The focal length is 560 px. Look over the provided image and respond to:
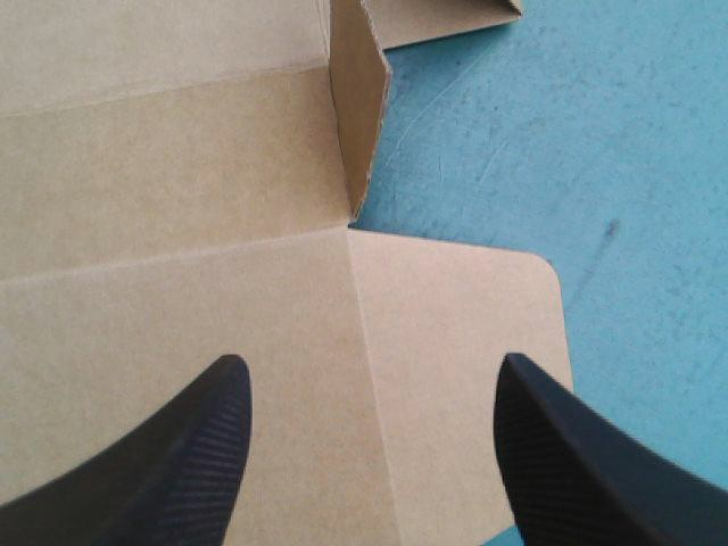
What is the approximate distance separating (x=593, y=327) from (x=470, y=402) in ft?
0.252

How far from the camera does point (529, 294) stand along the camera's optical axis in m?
0.300

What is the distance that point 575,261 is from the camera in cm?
30.2

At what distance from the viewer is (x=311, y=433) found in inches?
11.52

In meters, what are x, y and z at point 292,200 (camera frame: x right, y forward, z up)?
(-0.038, 0.301, 0.024)

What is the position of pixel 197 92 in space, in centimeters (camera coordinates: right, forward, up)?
(-8.9, 30.4, 8.3)

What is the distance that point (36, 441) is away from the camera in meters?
0.294

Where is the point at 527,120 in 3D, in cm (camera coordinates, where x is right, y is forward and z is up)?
(8.9, 30.6, 6.8)

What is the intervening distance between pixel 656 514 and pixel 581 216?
0.842 feet

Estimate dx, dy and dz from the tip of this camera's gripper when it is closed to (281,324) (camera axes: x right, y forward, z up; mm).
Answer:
(-44, 174, -9)

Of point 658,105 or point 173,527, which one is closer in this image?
point 173,527

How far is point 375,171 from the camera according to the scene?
30.5 cm

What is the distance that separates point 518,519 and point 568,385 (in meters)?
0.208

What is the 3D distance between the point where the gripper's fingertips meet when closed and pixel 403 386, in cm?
17.8

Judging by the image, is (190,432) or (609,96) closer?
(190,432)

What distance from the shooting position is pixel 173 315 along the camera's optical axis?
0.297 metres

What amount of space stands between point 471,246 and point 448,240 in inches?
0.49

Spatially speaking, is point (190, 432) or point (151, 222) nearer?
point (190, 432)

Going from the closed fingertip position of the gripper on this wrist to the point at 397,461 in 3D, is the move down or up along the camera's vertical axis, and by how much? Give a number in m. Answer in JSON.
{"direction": "down", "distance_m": 0.079}

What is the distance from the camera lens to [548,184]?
304 millimetres

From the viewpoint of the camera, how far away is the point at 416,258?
0.993 feet

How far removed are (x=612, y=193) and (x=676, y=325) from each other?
7.7 centimetres

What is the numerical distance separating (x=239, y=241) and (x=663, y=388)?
23.7 cm

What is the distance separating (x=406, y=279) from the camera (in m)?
0.302

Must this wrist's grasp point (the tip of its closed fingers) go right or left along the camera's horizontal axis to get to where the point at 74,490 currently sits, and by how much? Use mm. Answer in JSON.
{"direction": "left", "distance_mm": 37}
